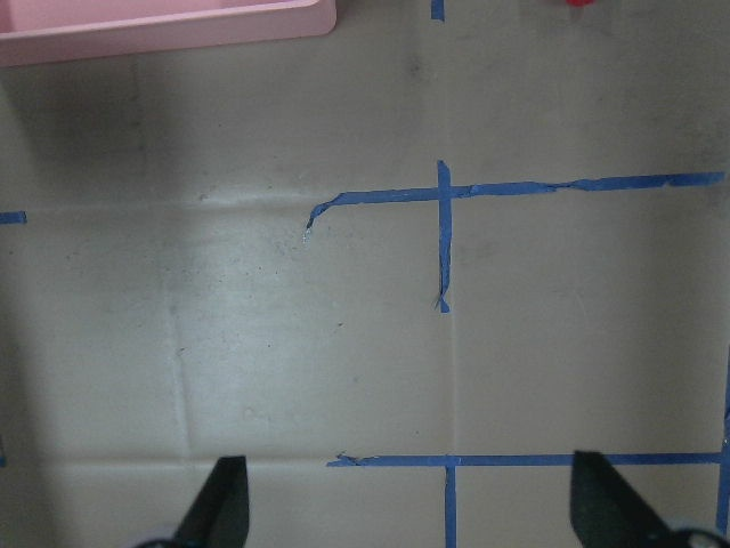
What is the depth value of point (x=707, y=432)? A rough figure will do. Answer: Roughly 458 mm.
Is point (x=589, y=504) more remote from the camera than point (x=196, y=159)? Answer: No.
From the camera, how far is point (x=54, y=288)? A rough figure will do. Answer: Roughly 485 mm.
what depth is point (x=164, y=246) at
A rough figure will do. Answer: Roughly 469 mm.
